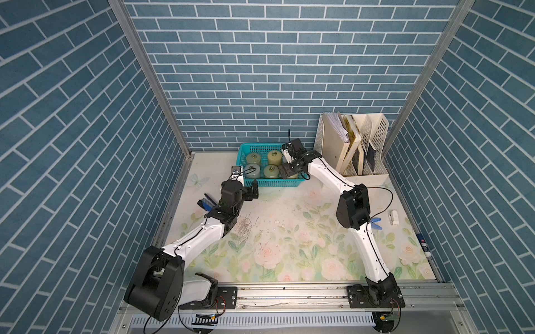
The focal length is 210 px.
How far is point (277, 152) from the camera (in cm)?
110.6
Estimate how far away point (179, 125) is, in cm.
111.9
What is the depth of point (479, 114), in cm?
67.7
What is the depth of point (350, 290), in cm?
76.4
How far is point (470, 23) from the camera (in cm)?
71.7
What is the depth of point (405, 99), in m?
1.01
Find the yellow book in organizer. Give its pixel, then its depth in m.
(352, 137), 0.944 m
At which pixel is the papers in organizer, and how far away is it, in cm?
(335, 119), 96.3 cm
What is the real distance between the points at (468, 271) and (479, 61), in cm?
71.7
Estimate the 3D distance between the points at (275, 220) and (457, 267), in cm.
72.0
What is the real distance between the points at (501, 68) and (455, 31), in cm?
26.5
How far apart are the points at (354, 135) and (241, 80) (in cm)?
57.3
